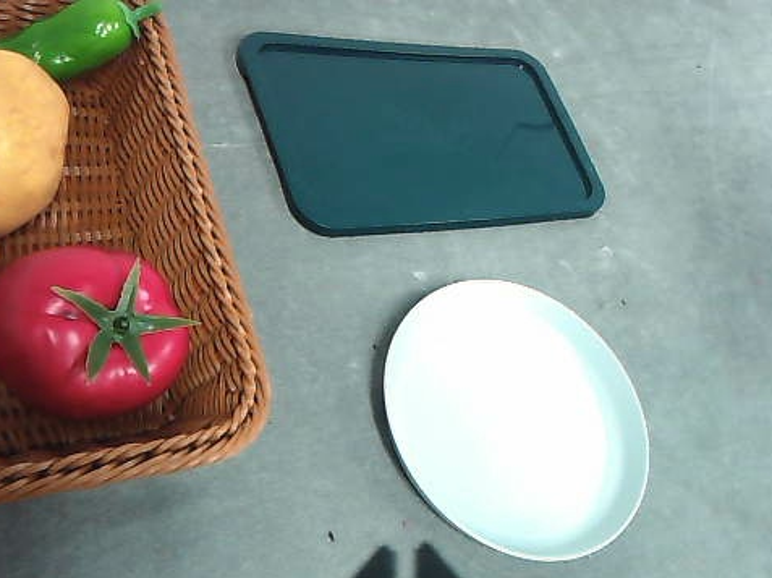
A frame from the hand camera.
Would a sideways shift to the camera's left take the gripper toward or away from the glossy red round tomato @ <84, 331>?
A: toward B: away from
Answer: A
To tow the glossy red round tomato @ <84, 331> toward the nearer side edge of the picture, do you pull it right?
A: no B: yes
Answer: A
